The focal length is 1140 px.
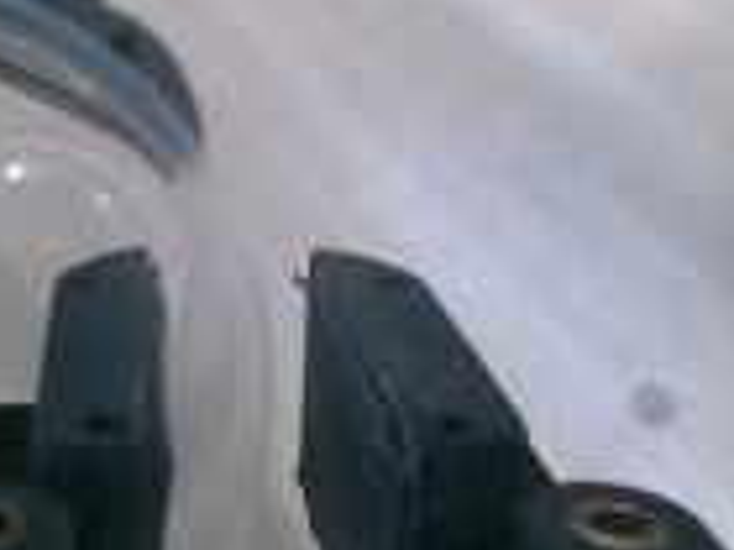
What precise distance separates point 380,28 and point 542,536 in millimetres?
170

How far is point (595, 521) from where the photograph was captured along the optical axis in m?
0.07

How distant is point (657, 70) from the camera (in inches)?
8.19

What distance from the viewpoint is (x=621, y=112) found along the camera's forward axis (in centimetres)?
20.6

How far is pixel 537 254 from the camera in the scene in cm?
19.8

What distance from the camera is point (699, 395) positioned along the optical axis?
180mm

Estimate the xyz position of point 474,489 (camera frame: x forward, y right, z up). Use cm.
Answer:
(7.6, 0.6, -1.4)

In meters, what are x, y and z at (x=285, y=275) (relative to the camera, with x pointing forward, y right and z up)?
(0.209, -0.015, 0.000)

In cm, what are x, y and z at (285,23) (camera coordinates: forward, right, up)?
(23.7, -1.7, 5.2)

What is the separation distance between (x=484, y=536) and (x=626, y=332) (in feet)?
0.38

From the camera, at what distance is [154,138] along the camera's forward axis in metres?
0.11

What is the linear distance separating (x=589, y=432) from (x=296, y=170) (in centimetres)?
7.4

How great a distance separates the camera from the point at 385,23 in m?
0.23

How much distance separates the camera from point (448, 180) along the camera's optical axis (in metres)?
0.21

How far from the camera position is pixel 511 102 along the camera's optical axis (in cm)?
21.3
